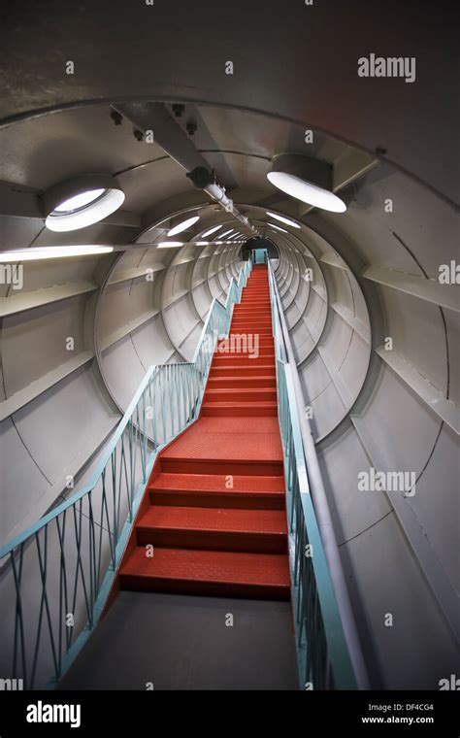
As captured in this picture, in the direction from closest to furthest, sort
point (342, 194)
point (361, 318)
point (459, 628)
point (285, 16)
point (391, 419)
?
1. point (285, 16)
2. point (459, 628)
3. point (342, 194)
4. point (391, 419)
5. point (361, 318)

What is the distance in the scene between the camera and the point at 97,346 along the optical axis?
5.59 meters

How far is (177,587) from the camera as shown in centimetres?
340

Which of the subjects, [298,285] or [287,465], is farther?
[298,285]

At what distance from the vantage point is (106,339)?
621cm

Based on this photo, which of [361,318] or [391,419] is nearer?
[391,419]

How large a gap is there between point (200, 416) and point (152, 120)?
15.3ft

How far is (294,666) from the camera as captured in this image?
8.89 feet

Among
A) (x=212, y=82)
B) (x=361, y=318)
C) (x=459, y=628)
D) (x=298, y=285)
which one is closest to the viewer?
(x=212, y=82)

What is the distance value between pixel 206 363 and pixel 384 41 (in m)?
6.06

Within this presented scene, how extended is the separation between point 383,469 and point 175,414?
370 centimetres

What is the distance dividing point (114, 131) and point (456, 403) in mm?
3177

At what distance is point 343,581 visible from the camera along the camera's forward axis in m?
3.39

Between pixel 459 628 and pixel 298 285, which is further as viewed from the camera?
pixel 298 285

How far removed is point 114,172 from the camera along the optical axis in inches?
133

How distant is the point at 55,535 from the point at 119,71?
12.8 ft

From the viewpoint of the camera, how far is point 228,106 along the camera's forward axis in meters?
1.78

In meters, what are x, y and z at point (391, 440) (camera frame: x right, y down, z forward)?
(1.66, 0.73, 4.02)

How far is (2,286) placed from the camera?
365 cm

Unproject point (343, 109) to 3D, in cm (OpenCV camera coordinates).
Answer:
(47, -108, 163)

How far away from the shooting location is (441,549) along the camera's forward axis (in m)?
2.90

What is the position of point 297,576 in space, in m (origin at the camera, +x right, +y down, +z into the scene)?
(0.55, 1.68, 3.17)

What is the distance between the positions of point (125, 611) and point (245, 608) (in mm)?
992
